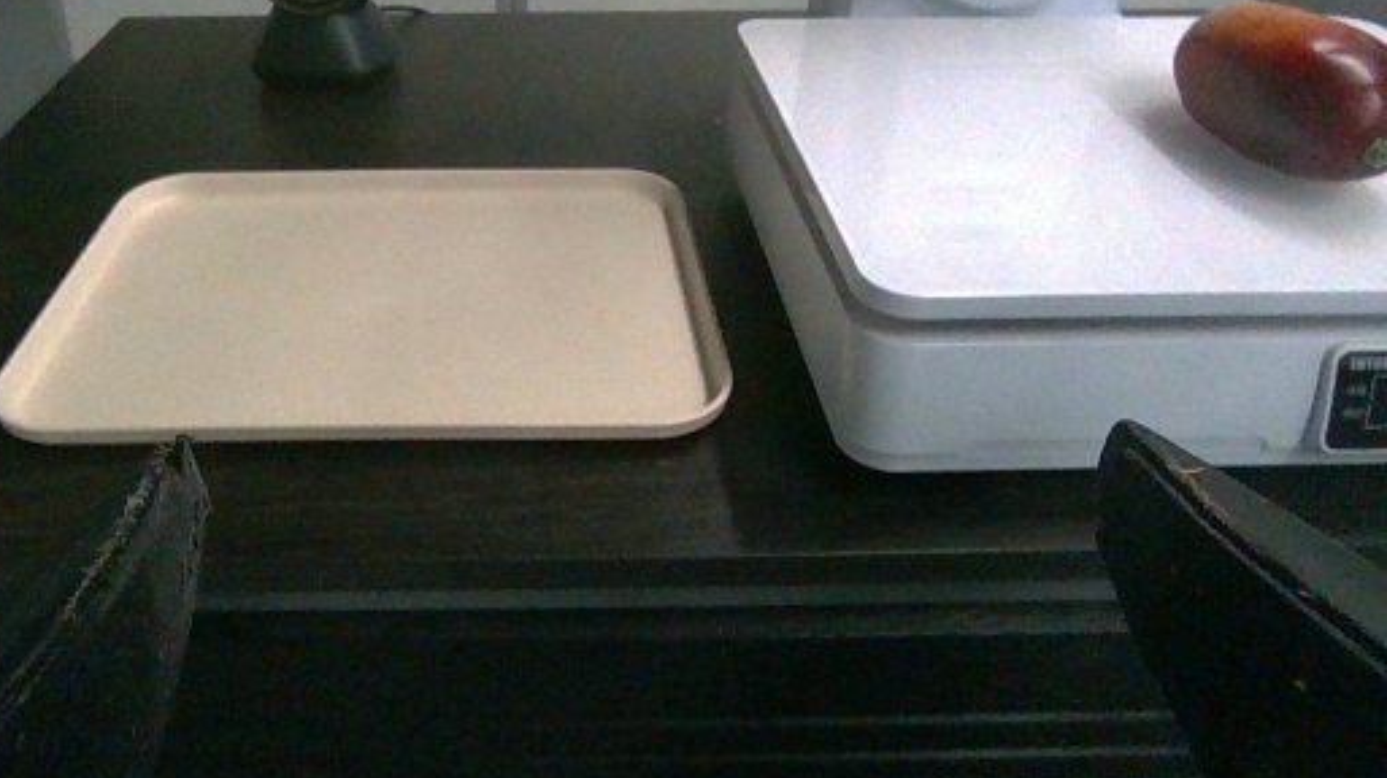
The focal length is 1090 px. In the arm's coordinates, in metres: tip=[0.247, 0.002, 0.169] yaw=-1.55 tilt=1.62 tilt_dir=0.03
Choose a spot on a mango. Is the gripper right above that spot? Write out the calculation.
Mango: pixel (1285, 90)
Spot straight below the gripper: below the image
Gap right in the image ≈ 0.266 m
Gap up in the image ≈ 0.306 m
Image right, in the arm's axes = (cos(yaw), sin(yaw)) = (cos(-1.55), sin(-1.55)) = (0.021, -1.000)
Image up, in the arm's axes = (-sin(yaw), cos(yaw)) = (1.000, 0.021)
Move = gap right × image right + gap up × image up = 0.266 × (0.021, -1.000) + 0.306 × (1.000, 0.021) = (0.312, -0.260) m
Goal = tip + move = (0.247, 0.002) + (0.312, -0.260) = (0.559, -0.258) m
Length of the move = √(0.312² + (-0.260)²) = 0.406 m
Lined up (within 0.02 m)? 0.406 ≥ 0.02, so no
